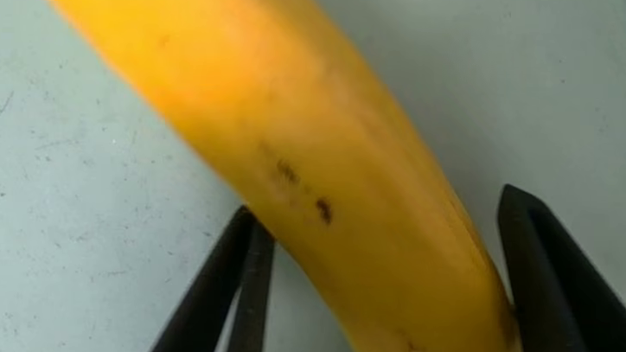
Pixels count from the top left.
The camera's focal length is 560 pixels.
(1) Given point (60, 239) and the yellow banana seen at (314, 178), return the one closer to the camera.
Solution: The yellow banana seen at (314, 178) is closer to the camera.
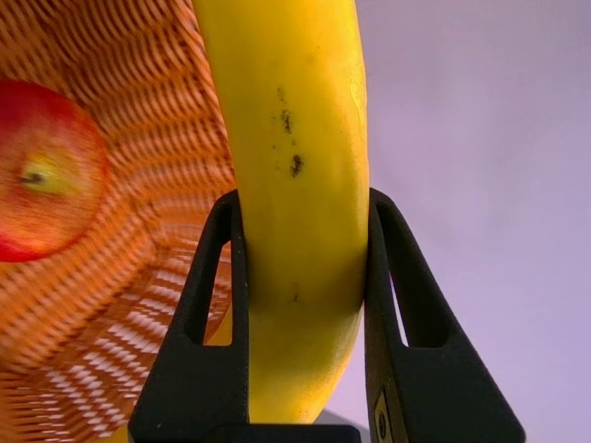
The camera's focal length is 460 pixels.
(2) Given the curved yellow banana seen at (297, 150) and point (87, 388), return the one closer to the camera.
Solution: The curved yellow banana seen at (297, 150) is closer to the camera.
